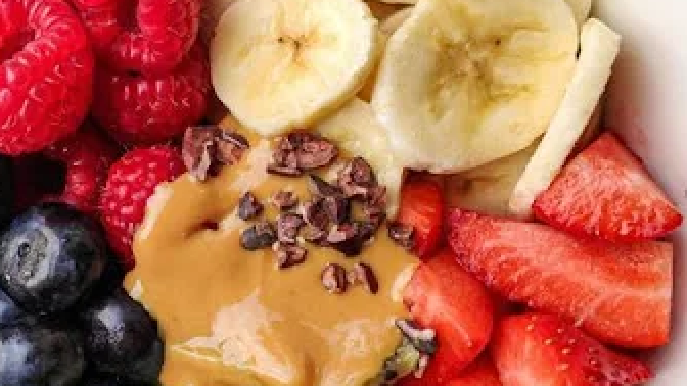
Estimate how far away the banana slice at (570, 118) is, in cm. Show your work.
Endpoints: (606, 23), (521, 218)
Actual size: about 3.2 cm
Size in pixels = sqrt((606 - 521)^2 + (218 - 23)^2) = 213 px
Focal length: about 1670 px
Depth = focal length * actual size / size in pixels = 1670 * 3.2 / 213 = 25.1 cm
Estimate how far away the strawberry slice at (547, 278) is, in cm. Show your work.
Endpoints: (453, 252), (673, 288)
Actual size: about 3.4 cm
Size in pixels = sqrt((673 - 453)^2 + (288 - 252)^2) = 223 px
Depth = focal length * actual size / size in pixels = 1670 * 3.4 / 223 = 25.5 cm
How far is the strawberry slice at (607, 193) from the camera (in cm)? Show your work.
Endpoints: (592, 141), (669, 234)
Actual size: about 1.8 cm
Size in pixels = sqrt((669 - 592)^2 + (234 - 141)^2) = 121 px
Depth = focal length * actual size / size in pixels = 1670 * 1.8 / 121 = 24.8 cm
